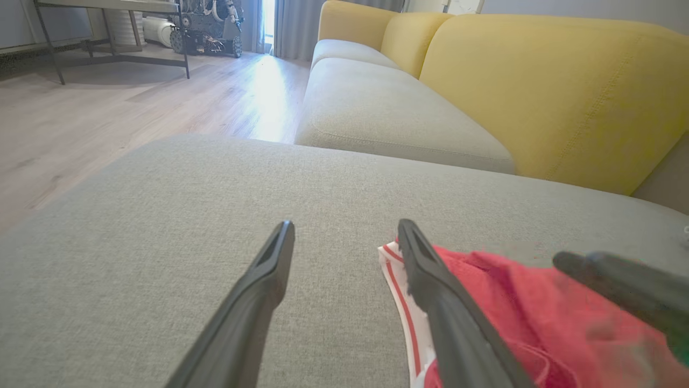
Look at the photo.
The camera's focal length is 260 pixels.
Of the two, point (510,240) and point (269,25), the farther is point (269,25).
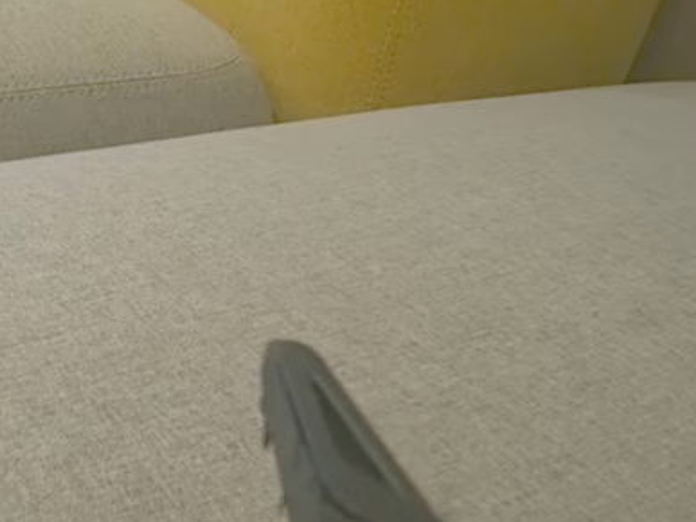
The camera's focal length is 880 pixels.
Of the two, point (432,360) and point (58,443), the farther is point (432,360).
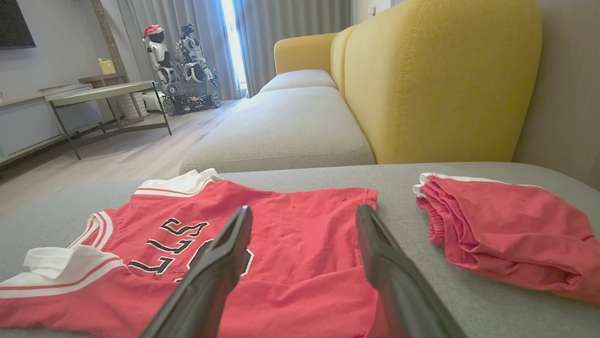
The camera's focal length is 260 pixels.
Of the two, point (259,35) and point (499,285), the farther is point (259,35).
